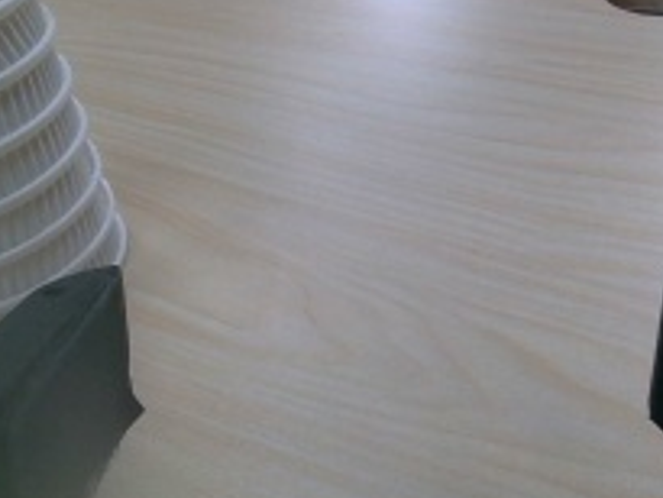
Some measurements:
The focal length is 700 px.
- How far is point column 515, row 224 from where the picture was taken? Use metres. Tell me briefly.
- From where the picture was taken, point column 515, row 224 is about 0.23 metres away.
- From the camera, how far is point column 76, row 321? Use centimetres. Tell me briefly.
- Looking through the camera, point column 76, row 321 is about 9 centimetres away.
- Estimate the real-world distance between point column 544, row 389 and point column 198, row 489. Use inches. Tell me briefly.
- Taking depth into account, point column 544, row 389 and point column 198, row 489 are 4 inches apart.
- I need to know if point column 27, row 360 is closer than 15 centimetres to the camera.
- Yes.
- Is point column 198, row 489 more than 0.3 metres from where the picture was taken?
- No.
